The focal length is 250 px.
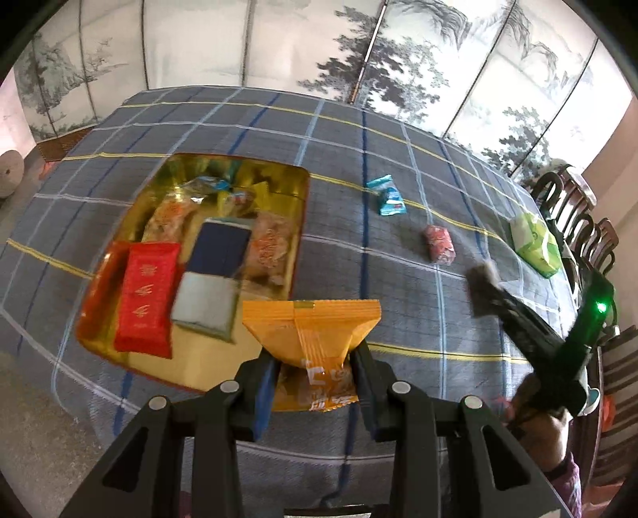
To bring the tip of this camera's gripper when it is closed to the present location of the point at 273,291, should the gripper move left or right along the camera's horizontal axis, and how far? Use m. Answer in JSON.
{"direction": "left", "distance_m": 0.037}

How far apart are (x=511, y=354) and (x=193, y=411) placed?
374 millimetres

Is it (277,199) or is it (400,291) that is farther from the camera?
(277,199)

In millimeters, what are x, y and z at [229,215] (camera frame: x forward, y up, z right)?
(252, 65, -94)

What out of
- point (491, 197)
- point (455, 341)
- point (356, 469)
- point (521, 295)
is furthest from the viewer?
point (491, 197)

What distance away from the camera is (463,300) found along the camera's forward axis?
27.5 centimetres

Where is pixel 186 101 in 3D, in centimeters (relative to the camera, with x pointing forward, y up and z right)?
(40.1, 40.1, -29.5)

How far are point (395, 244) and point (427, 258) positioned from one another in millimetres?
49

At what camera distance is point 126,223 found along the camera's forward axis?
18.6 centimetres

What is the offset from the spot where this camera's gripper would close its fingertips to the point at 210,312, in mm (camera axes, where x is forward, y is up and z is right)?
(62, 3, -87)

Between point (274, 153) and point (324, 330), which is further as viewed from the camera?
point (274, 153)

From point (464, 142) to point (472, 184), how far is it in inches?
31.37

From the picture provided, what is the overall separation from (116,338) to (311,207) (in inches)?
10.31

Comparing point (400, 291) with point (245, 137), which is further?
point (245, 137)

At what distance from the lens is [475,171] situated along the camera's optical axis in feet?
1.593

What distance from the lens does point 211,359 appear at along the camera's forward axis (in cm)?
19.1

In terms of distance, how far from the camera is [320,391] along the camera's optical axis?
9.4 centimetres

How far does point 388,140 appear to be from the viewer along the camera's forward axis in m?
0.435

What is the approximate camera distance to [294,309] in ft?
0.338

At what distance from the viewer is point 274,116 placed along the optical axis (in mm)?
401

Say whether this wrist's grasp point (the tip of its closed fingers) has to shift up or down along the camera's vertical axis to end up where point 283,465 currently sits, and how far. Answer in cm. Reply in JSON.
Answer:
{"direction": "down", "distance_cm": 12.2}

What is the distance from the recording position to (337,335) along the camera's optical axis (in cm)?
9.9

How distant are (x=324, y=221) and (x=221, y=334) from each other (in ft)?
0.572

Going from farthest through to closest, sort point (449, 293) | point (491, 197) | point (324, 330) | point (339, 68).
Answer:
1. point (339, 68)
2. point (491, 197)
3. point (449, 293)
4. point (324, 330)

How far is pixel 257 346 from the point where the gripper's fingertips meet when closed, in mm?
93

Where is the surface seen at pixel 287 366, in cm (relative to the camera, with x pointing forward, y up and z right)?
(10.6, -4.2, -1.2)

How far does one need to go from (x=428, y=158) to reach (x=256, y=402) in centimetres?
53.4
